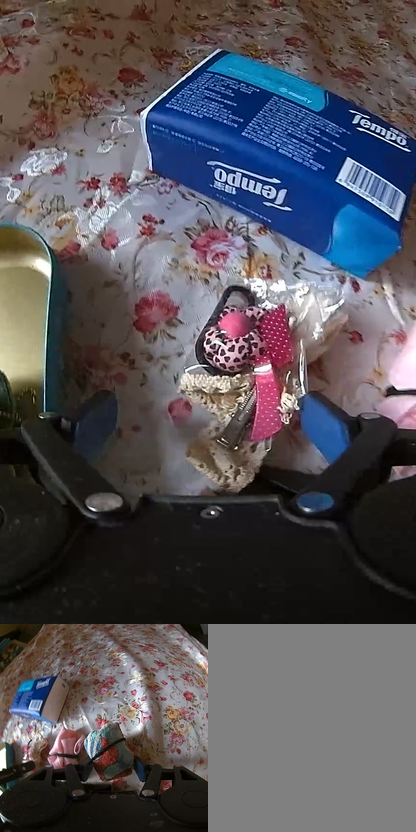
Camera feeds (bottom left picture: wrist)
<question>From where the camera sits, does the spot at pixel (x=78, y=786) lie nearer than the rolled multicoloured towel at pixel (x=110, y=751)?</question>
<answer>yes</answer>
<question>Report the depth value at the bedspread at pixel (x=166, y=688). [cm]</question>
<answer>Roughly 20.0 centimeters.</answer>
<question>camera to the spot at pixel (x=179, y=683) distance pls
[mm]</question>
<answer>Roughly 195 millimeters from the viewpoint.</answer>
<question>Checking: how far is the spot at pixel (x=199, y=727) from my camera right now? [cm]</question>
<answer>The spot at pixel (x=199, y=727) sits about 15.0 centimeters away.</answer>
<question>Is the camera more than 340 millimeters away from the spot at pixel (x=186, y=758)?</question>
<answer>no</answer>
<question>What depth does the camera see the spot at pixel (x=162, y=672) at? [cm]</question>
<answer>That's 21.8 centimeters.</answer>
